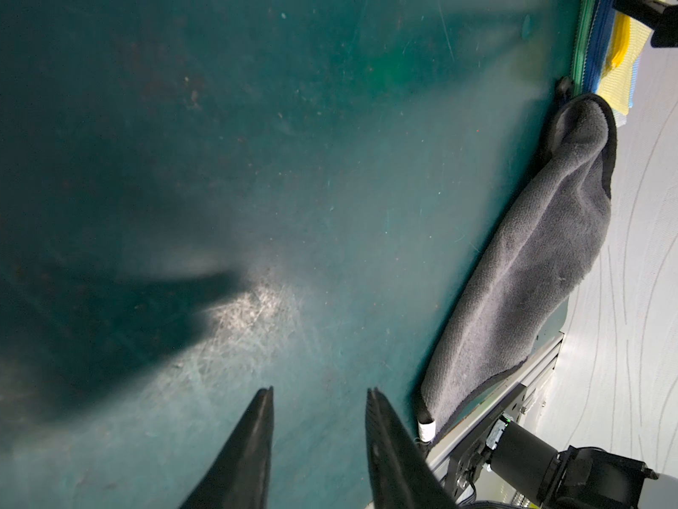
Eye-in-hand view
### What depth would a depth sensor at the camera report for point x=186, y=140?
~86 millimetres

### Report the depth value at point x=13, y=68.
~60 millimetres

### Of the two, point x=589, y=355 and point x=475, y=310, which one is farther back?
Point x=589, y=355

